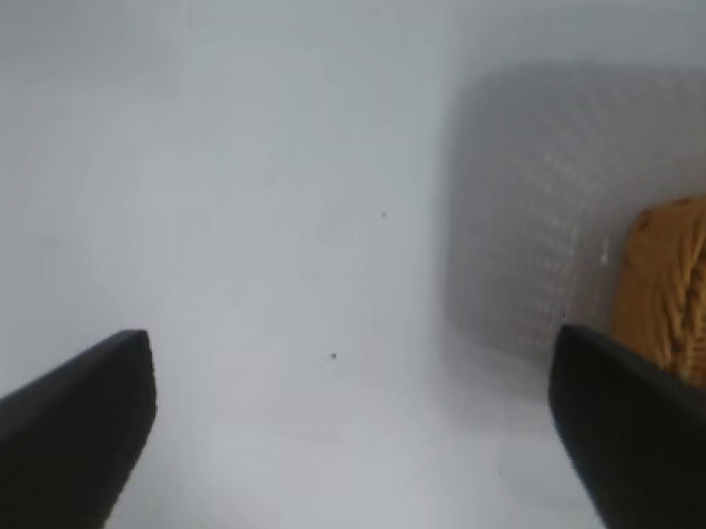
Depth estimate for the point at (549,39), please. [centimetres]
It's 26.3 cm away.
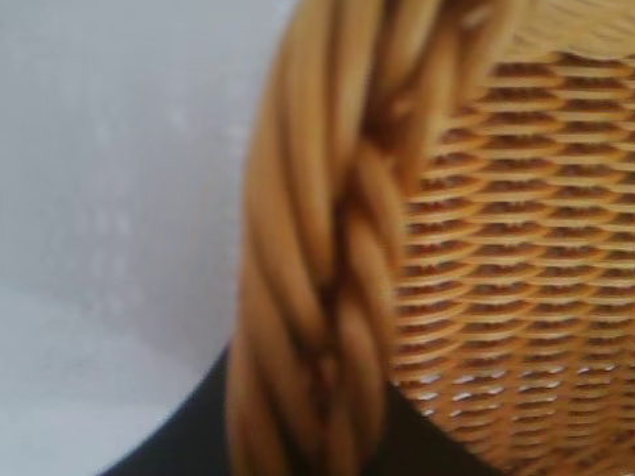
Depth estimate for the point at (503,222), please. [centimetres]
It's 16.8 cm away.
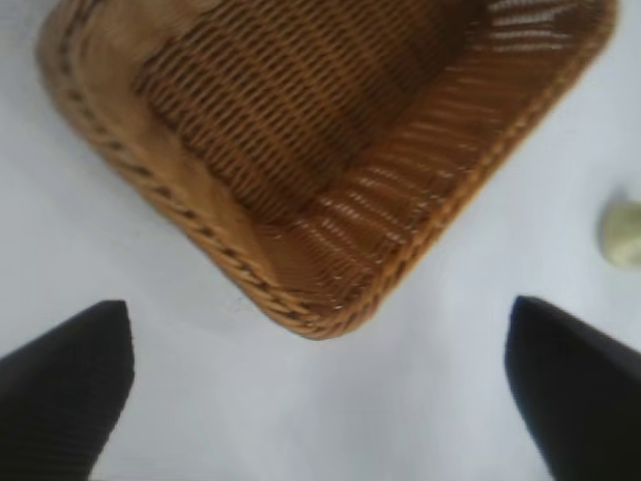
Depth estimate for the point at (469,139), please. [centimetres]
It's 29.9 cm away.
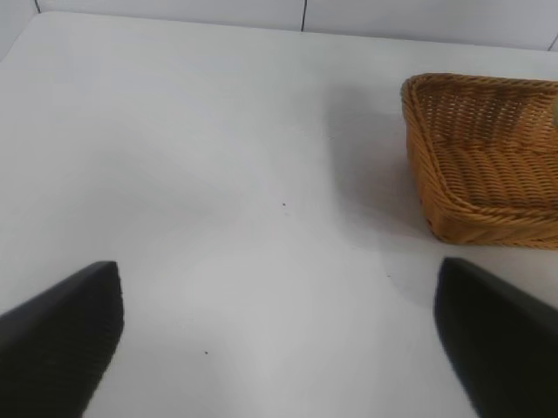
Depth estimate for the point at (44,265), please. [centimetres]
It's 40.3 cm away.
